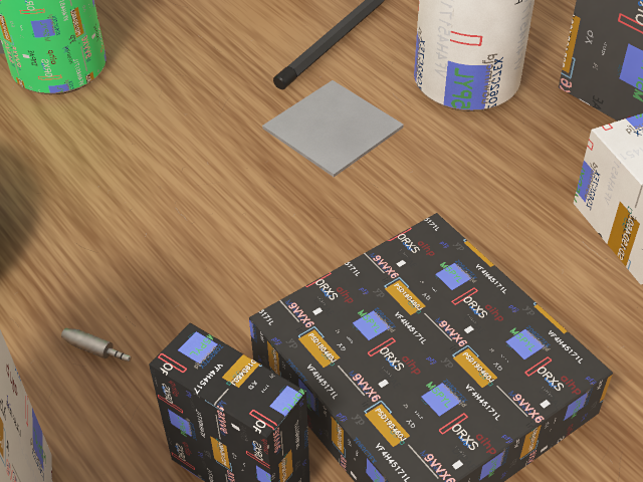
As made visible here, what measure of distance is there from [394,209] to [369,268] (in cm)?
9.2

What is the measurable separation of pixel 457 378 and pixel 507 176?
7.54 inches

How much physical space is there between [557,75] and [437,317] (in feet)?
0.881

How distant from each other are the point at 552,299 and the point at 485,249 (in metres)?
0.051

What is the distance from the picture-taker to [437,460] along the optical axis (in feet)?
1.517

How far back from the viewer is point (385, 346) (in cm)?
50.6

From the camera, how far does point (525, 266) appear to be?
1.938ft

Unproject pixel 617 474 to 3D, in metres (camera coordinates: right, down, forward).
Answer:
(0.147, 0.116, 0.499)

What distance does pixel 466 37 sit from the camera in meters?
0.635

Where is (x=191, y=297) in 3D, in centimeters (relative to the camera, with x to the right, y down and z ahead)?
(-7.4, 3.2, 57.8)

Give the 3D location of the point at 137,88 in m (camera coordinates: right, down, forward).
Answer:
(-0.128, -0.105, 0.703)

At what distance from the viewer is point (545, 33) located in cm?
74.1

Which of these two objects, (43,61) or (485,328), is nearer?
(485,328)

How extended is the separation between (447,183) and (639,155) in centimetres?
12.4

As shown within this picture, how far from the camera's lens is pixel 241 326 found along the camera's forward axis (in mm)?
564

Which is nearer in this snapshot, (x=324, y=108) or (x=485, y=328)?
(x=485, y=328)

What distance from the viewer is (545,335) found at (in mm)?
509

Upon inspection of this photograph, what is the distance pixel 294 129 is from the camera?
0.670 metres

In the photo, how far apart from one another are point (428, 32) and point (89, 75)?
234 millimetres

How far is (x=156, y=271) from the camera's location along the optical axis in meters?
0.592
